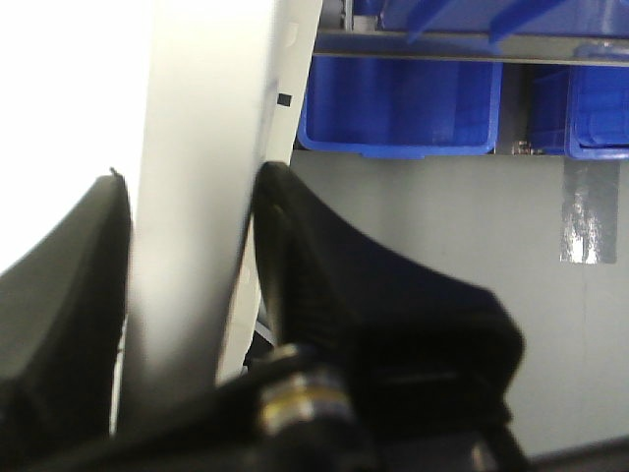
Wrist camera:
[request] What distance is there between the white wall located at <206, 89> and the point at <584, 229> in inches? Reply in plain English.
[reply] The vector from the white wall located at <206, 89> to the point at <584, 229> has a length of 51 inches.
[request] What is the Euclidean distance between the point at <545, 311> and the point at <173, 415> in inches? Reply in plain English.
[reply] From the point at <545, 311> to the point at <173, 415> it is 43 inches.
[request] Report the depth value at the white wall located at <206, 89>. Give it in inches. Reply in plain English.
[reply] Seen from the camera, the white wall located at <206, 89> lies at a depth of 4 inches.
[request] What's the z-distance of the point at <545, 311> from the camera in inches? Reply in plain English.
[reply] From the lens, the point at <545, 311> is about 40 inches away.
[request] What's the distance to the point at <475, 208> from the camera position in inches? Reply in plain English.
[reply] Relative to the camera, the point at <475, 208> sits at a depth of 36 inches.
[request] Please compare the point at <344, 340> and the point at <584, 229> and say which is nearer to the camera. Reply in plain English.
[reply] Of the point at <344, 340> and the point at <584, 229>, the lower depth value goes to the point at <344, 340>.
